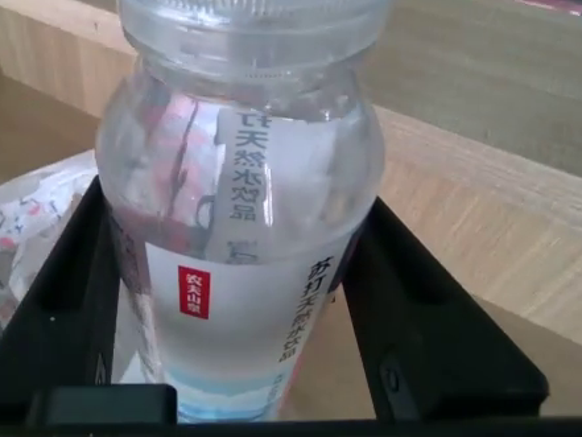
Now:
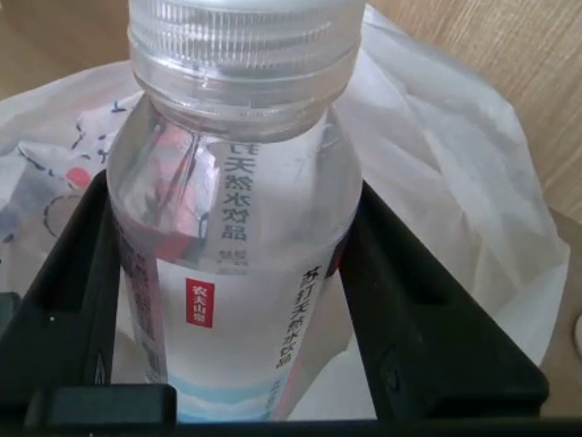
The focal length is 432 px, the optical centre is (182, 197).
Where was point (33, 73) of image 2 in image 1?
out of view
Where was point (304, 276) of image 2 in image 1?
on the gripper
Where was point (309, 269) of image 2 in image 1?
on the gripper
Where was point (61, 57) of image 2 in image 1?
out of view
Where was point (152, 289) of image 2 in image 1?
on the gripper
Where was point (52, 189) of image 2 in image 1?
out of view
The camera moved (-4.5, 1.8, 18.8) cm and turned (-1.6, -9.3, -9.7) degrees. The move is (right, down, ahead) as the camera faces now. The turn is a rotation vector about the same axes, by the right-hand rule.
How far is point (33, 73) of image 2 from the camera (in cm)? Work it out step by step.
In image 1: out of view, so can't triangulate
Depth by eye ≈ 37.0 cm
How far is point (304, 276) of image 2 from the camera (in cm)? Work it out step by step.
In image 1: it moves with the camera, so can't triangulate
Depth by eye ≈ 8.8 cm
